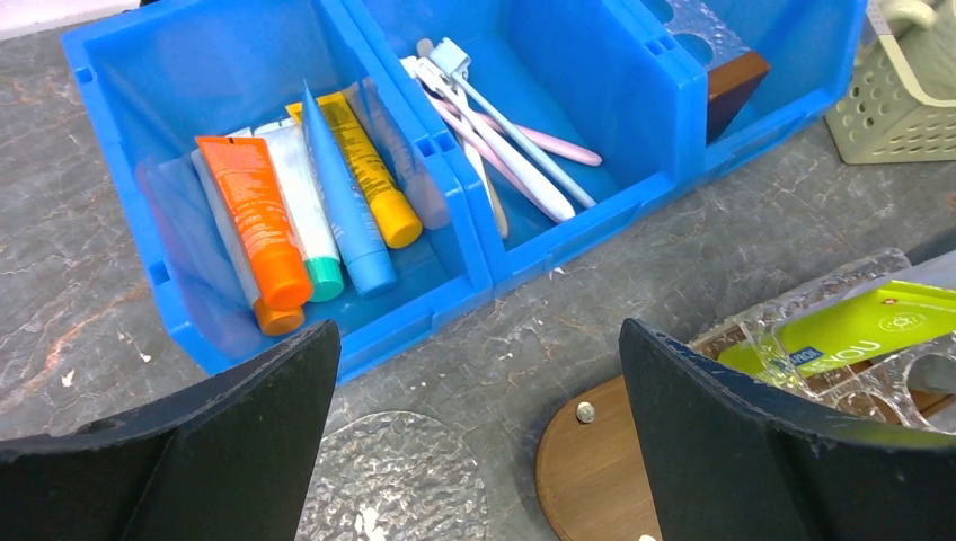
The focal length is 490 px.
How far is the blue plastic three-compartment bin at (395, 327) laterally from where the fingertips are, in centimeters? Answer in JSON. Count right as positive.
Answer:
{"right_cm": -4.9}
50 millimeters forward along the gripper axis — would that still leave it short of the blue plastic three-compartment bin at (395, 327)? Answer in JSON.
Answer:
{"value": true}
